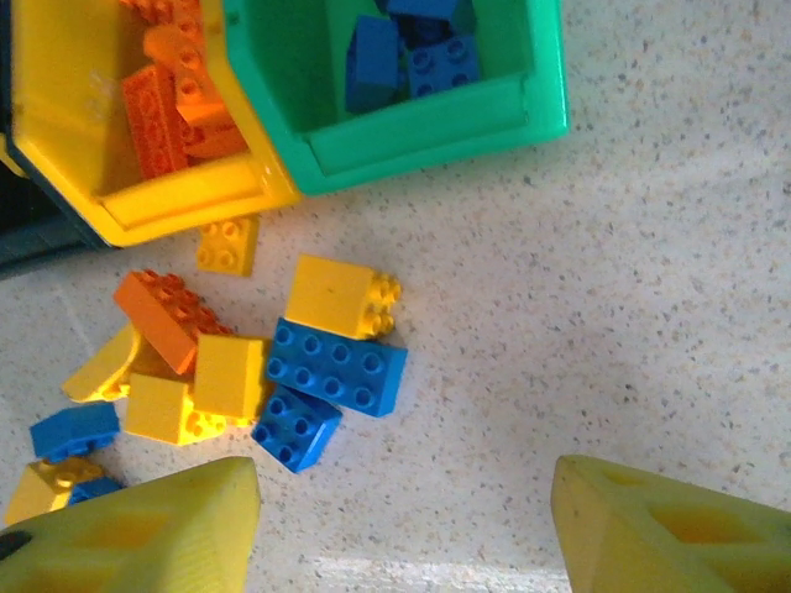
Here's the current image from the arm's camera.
Prompt: If the larger orange brick at [166, 311] and the blue brick at [352, 373] exchange spots in this image, where does the blue brick at [352, 373] sit relative to the larger orange brick at [166, 311], left or right?
Response: left

Prompt: If you traced a finger across the picture starting from its left side, would it hit the larger orange brick at [166, 311] after the blue brick at [352, 373]?
Response: no

